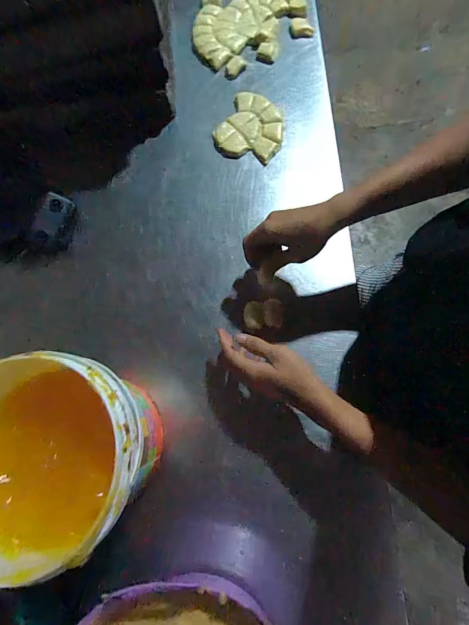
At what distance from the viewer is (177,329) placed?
0.581m

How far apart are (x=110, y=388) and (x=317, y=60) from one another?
725 mm

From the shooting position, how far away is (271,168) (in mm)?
597

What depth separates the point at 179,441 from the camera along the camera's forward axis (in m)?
0.523

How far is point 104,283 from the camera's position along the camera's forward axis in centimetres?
65.3

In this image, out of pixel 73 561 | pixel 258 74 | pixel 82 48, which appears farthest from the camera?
pixel 258 74

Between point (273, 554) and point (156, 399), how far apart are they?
11.34 inches

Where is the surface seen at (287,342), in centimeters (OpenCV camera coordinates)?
(8.5, 4.6, 51.5)

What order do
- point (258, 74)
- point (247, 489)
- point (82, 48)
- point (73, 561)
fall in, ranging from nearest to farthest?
point (73, 561) < point (247, 489) < point (82, 48) < point (258, 74)

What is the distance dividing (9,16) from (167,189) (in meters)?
0.302

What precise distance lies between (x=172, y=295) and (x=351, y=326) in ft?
0.997

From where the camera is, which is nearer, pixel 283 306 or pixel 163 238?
pixel 283 306

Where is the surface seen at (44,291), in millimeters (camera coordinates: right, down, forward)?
(-345, -40, 628)

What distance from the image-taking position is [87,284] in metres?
0.649

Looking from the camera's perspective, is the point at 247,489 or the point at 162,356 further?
the point at 162,356

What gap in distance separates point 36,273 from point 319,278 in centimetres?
50.9

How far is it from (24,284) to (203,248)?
0.330 metres

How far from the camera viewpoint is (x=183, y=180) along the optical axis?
0.623 metres

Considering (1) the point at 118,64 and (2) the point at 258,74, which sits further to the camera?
(2) the point at 258,74

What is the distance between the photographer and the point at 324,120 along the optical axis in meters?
0.604

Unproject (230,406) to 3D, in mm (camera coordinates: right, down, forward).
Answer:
(-4, 147, 520)

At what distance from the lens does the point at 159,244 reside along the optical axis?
61.1cm

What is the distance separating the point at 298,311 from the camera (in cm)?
52.6
